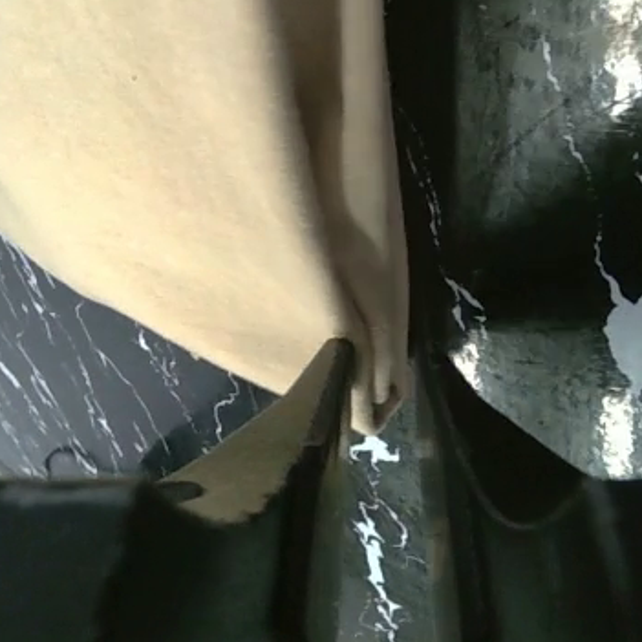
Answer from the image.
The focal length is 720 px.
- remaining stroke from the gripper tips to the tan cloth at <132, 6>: 4.4cm
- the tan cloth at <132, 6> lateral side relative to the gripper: left
